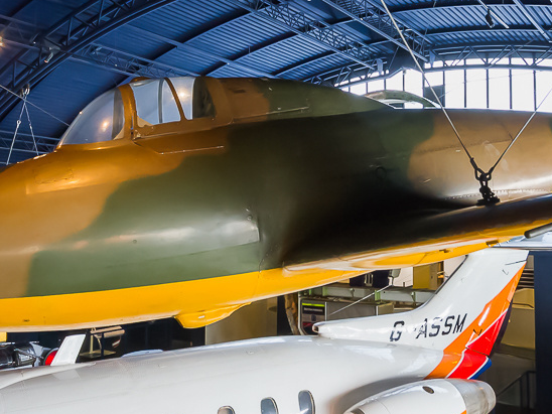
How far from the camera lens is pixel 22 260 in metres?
2.46

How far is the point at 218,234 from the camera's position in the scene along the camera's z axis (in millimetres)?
2723

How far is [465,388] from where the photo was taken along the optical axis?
7.43 meters

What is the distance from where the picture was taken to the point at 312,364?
729 centimetres

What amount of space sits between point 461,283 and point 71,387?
599 cm

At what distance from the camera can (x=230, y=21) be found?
19232 millimetres

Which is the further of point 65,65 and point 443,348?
point 65,65

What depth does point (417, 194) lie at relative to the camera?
130 inches

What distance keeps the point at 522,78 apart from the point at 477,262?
621 inches

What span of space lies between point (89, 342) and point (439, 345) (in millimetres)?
15353

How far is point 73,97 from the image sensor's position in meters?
22.6

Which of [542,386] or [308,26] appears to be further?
[308,26]

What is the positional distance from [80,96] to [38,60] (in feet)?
11.3

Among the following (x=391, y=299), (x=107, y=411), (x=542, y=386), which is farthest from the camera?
(x=391, y=299)

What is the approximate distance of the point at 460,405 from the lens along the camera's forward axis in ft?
23.0

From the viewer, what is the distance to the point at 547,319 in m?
12.4

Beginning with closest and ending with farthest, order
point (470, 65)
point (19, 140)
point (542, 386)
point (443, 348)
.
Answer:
point (443, 348)
point (542, 386)
point (470, 65)
point (19, 140)

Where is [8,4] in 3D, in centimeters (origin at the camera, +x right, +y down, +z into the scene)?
(-829, -639, 1745)

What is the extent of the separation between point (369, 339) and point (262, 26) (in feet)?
48.6

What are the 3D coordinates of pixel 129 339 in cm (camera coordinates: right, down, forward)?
(-572, 526, 2235)

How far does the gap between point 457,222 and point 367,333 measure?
19.7 feet

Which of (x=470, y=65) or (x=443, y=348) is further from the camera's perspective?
(x=470, y=65)

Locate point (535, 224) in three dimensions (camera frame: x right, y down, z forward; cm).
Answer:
(125, 8, 243)
